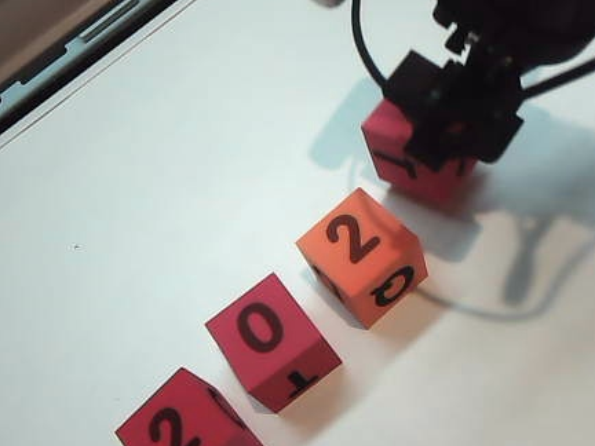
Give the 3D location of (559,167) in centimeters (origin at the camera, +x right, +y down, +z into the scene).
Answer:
(16.2, -3.4, 39.5)

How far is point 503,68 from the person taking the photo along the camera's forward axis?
270mm

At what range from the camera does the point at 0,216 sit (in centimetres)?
51.3

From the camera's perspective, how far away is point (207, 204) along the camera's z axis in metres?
0.459

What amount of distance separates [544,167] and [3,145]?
447 millimetres

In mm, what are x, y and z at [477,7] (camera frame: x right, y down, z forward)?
(74, -89, 264)

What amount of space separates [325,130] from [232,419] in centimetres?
22.1

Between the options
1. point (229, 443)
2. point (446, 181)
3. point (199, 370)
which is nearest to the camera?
point (229, 443)

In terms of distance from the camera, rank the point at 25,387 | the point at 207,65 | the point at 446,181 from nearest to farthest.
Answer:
the point at 446,181 → the point at 25,387 → the point at 207,65

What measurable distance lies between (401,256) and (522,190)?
0.346 ft

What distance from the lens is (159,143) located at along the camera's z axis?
0.502 meters

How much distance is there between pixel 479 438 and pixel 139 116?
1.181 ft

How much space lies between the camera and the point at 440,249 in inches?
15.39

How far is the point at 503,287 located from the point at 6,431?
1.101 ft

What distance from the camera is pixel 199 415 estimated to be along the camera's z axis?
329 mm

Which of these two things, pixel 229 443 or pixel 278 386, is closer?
pixel 229 443

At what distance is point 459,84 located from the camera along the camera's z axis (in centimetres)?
26.9

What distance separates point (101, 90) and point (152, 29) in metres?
0.075

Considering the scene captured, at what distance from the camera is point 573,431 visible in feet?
1.061

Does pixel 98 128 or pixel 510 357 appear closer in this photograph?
pixel 510 357

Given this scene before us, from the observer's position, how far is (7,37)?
0.599 m

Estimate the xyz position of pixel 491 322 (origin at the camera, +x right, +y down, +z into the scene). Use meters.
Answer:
(0.110, 0.057, 0.361)

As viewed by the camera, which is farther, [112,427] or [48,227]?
[48,227]
